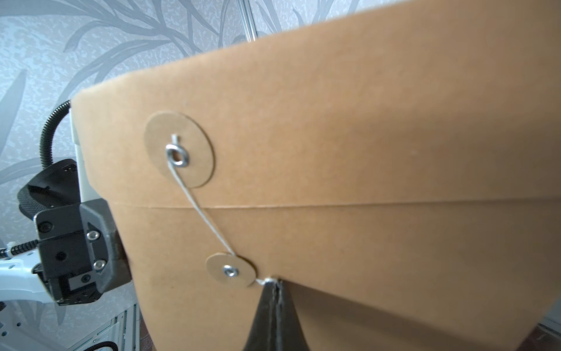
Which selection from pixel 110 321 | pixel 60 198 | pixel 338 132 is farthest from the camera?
pixel 110 321

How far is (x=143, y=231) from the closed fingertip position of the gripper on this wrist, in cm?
6.9

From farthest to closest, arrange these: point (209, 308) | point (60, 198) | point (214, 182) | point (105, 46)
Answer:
1. point (105, 46)
2. point (60, 198)
3. point (209, 308)
4. point (214, 182)

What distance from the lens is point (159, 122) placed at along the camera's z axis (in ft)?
0.24

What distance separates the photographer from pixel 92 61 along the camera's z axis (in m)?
0.54

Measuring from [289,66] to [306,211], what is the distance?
0.04 m

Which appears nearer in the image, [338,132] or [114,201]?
[338,132]

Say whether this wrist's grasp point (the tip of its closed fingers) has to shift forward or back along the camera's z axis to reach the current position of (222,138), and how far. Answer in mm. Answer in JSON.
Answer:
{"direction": "back", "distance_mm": 29}

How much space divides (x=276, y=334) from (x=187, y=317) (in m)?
0.08

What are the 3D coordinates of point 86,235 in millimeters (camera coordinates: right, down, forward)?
(-141, 41, 148)

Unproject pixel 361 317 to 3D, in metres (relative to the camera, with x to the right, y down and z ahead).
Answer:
(0.037, 0.056, 0.084)

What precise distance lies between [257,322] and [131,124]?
83 mm

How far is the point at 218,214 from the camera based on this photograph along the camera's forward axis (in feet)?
0.28

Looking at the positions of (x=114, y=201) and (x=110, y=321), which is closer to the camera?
(x=114, y=201)

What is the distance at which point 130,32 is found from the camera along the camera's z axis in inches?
22.51

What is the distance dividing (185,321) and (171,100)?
12.2 cm

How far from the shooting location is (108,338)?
2.015ft

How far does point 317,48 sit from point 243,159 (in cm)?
3.7

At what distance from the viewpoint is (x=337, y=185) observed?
0.06 m

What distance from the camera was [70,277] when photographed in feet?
0.51

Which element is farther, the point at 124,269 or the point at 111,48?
the point at 111,48

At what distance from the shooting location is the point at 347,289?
82 millimetres

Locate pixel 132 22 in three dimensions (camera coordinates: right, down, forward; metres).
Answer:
(-0.409, -0.415, 0.570)

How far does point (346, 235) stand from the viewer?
0.07 metres

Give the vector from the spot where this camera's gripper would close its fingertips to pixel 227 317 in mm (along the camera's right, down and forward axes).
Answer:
(-27, 23, 15)

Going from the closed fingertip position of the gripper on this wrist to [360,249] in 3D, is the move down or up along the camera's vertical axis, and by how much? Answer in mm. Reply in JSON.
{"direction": "up", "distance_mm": 25}

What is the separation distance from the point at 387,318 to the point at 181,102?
4.36 inches
